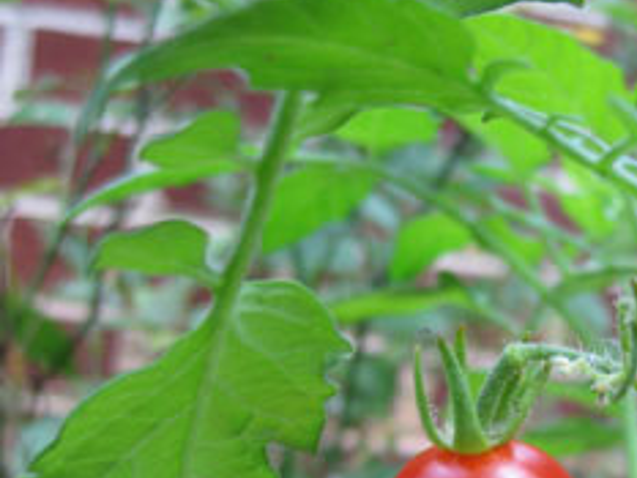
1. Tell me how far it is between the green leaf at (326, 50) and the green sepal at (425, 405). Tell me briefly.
approx 4.9 cm
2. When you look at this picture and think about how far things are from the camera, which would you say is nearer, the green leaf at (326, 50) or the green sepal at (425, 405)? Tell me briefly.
the green leaf
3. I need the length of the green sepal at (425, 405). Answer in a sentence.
I'd say 1.2 cm.
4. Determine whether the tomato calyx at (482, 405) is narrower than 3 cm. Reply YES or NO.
YES.
